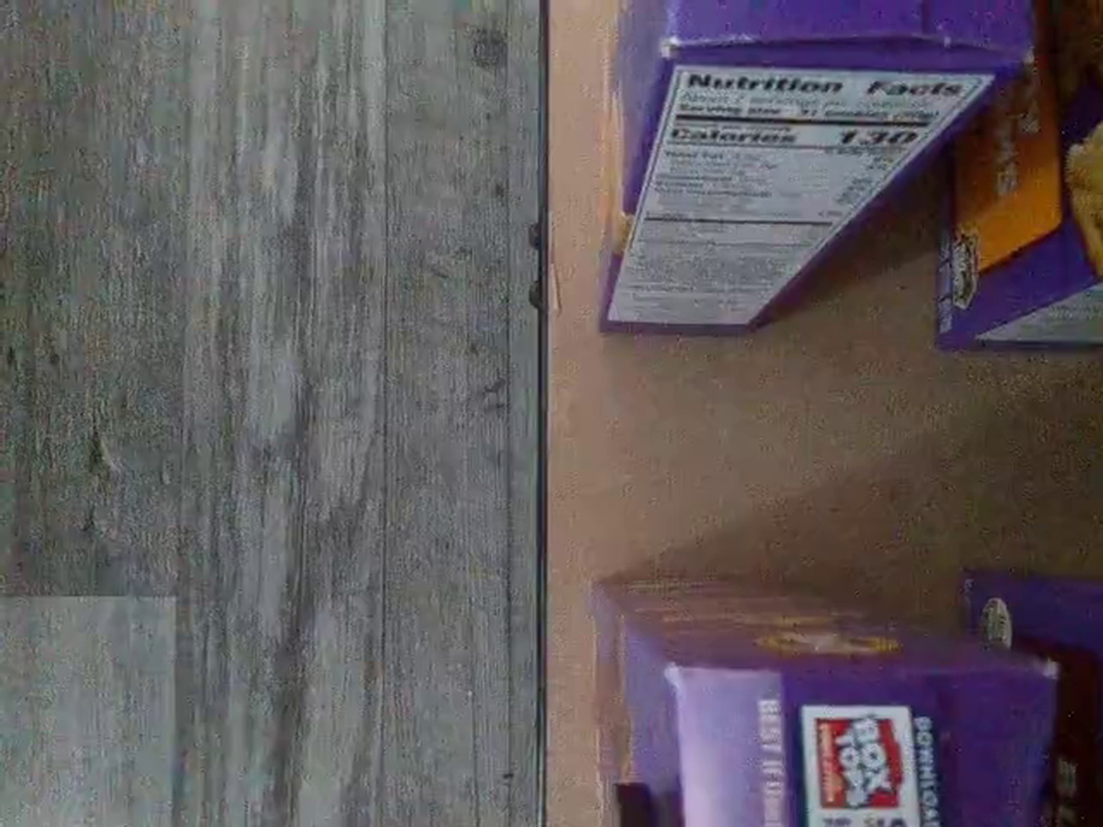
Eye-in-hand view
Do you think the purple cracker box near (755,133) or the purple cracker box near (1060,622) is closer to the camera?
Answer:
purple cracker box near (755,133)
